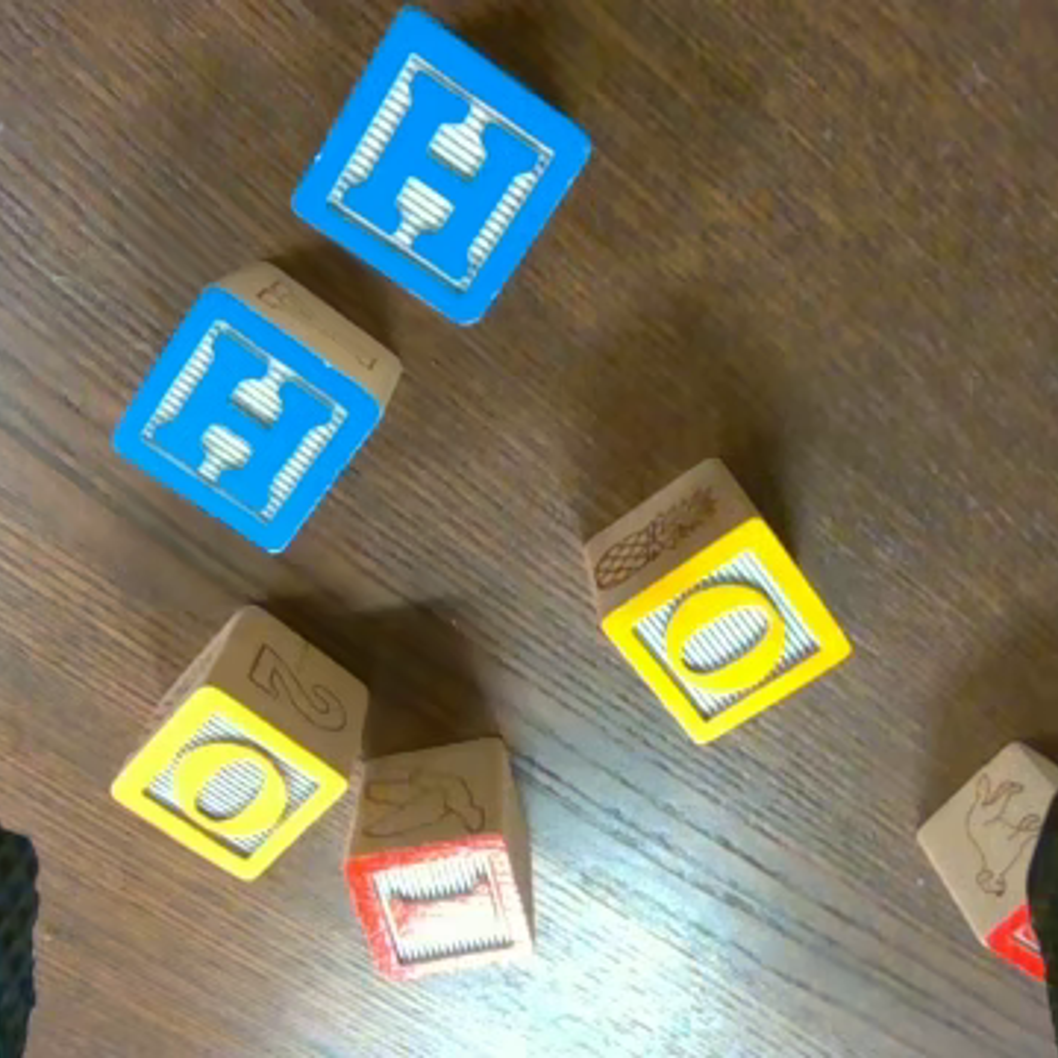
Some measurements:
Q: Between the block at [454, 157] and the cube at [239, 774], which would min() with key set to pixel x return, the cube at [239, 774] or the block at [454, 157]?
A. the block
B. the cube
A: B
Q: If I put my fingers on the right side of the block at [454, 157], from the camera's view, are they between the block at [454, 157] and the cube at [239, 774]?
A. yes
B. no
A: B
